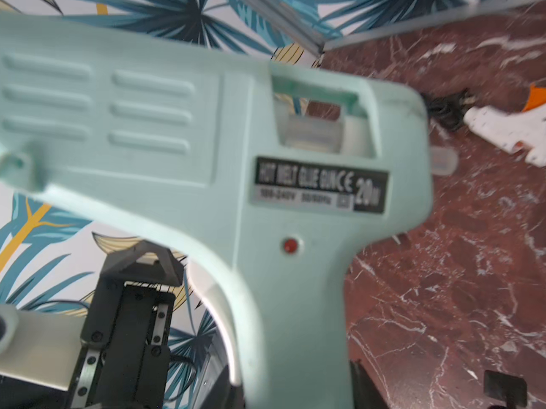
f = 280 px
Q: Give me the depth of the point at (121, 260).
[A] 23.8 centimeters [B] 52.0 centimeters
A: A
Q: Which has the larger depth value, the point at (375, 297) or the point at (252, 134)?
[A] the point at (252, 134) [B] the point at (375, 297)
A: B
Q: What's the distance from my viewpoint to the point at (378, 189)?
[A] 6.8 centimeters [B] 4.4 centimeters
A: A
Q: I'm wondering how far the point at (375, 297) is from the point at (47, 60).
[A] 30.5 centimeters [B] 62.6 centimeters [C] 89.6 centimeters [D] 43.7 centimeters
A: D
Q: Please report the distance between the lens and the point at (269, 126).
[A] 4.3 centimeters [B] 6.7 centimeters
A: B
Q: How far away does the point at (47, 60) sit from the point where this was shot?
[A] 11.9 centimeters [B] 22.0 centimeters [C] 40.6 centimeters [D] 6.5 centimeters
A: D
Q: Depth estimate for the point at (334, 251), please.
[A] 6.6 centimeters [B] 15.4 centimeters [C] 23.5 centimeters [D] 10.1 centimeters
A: A
